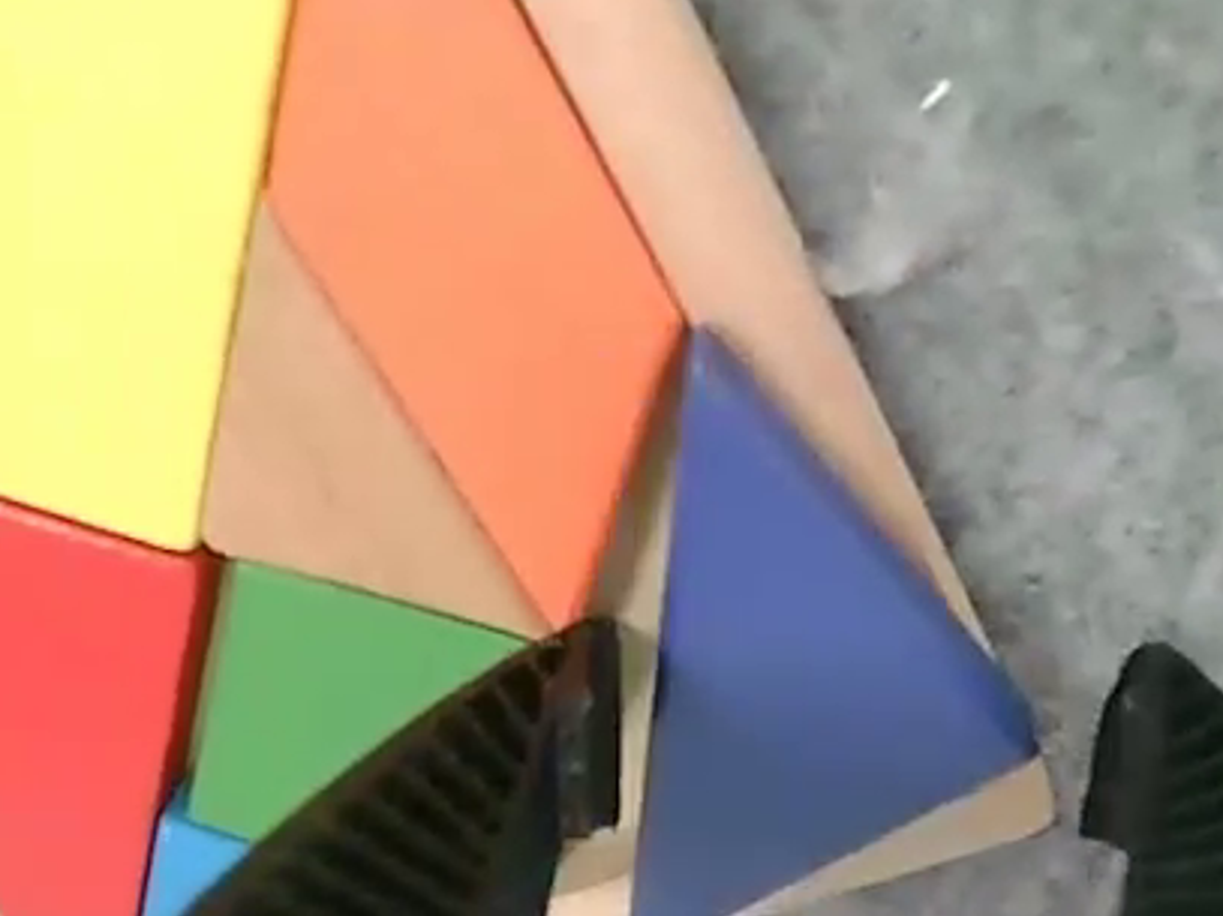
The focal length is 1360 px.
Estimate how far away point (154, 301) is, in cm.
12.7
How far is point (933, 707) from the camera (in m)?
0.129
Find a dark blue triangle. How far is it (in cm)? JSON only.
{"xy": [830, 707], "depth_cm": 13.1}
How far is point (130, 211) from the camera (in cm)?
12.4
